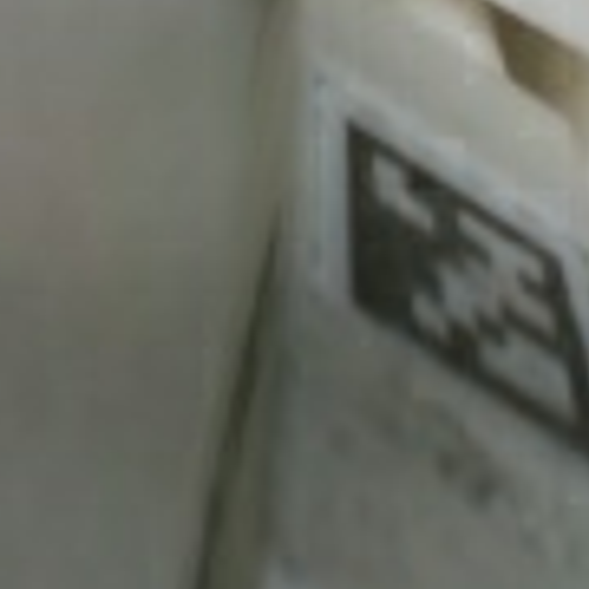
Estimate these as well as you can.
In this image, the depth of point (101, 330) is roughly 14.7 cm.
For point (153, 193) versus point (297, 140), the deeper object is point (153, 193).
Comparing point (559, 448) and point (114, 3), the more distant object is point (114, 3).
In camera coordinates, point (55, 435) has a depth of 15.2 cm.
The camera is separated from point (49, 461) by 15.3 cm.
